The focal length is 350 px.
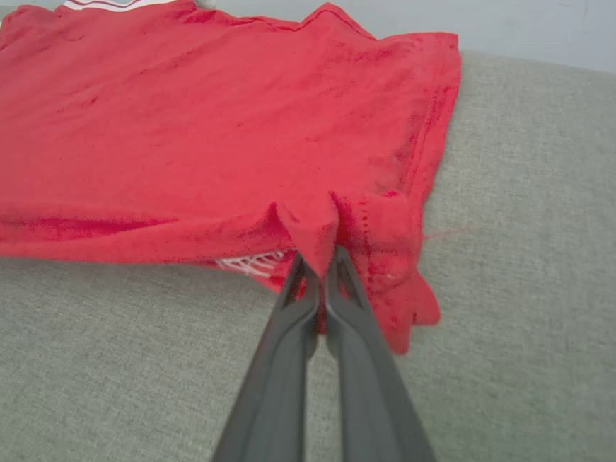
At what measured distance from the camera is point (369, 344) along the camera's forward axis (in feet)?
0.225

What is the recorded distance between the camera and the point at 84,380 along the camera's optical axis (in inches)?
6.14

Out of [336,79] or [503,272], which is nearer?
[503,272]

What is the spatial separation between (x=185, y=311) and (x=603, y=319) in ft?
0.641

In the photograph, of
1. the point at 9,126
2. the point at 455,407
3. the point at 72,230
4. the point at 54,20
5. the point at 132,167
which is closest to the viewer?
the point at 455,407

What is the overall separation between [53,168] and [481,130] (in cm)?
27.0

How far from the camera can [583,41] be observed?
1.272 feet

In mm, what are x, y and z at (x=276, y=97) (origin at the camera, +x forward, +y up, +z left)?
(237, 91, 22)

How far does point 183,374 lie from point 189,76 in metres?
0.214

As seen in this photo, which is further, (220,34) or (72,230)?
(220,34)

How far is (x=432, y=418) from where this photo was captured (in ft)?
0.449

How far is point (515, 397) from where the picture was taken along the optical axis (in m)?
0.139

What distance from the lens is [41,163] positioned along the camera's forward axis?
21.6cm

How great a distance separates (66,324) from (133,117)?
14.0cm

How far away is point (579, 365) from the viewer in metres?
0.143

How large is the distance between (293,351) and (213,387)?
0.323ft

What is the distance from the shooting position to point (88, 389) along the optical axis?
0.505ft

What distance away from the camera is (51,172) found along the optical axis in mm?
210

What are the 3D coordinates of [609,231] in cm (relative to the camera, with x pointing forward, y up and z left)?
(17.5, 0.0, -15.9)

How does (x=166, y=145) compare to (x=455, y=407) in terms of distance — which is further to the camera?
(x=166, y=145)

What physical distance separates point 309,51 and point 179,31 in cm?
12.9

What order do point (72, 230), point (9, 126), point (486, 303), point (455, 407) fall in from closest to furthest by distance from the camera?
point (455, 407) → point (486, 303) → point (72, 230) → point (9, 126)

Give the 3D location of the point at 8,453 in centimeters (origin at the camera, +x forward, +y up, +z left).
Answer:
(14.6, -9.7, 13.1)
